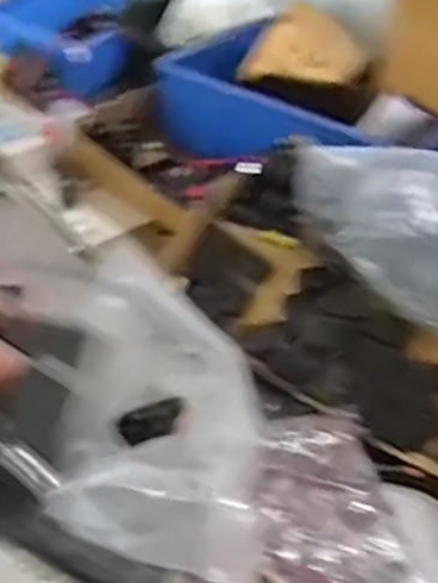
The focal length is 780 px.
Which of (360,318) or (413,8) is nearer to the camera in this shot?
(360,318)

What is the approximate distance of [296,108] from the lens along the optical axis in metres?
0.82

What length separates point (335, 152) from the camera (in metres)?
0.59

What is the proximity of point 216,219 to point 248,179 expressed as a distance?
0.149ft

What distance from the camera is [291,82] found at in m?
0.83

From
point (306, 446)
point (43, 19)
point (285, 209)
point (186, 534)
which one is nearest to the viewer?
point (186, 534)

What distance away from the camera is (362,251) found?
0.58 meters

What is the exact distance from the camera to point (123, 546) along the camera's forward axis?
1.385ft

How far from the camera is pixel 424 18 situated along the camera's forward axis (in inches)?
29.95

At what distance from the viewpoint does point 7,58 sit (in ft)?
2.95

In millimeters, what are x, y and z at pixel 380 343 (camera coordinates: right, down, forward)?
(122, 40, 592)

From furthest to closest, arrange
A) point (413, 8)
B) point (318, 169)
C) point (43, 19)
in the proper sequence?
point (43, 19) > point (413, 8) > point (318, 169)

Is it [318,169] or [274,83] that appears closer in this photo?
[318,169]

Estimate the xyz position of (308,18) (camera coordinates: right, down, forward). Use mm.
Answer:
(89, -263, 822)

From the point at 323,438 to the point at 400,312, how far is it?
11.4 centimetres

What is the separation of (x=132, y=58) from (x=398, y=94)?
31.1 cm

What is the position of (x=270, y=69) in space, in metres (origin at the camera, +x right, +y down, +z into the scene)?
(0.053, -0.219, 0.836)

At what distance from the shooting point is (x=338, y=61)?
823 millimetres

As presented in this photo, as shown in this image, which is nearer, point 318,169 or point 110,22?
point 318,169

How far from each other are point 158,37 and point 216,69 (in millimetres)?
162

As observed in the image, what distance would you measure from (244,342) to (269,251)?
0.08 meters

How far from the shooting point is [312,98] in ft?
2.69
